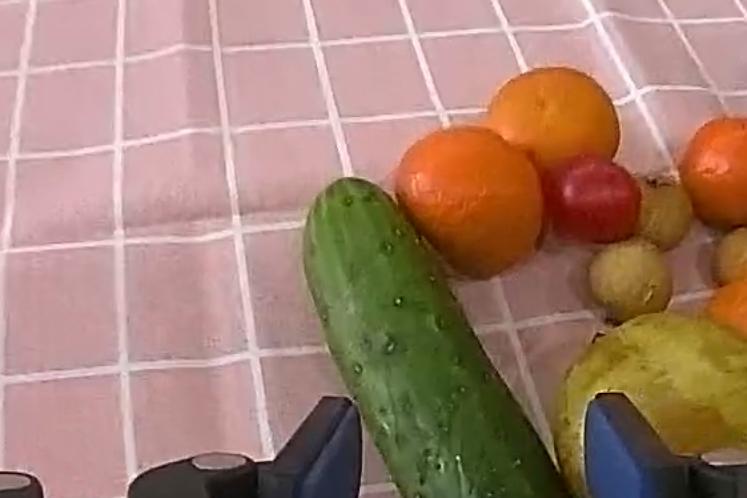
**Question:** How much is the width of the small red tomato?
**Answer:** 3 centimetres.

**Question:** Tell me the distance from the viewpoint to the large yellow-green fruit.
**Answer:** 22 centimetres.

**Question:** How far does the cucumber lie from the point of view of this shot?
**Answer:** 23 centimetres.

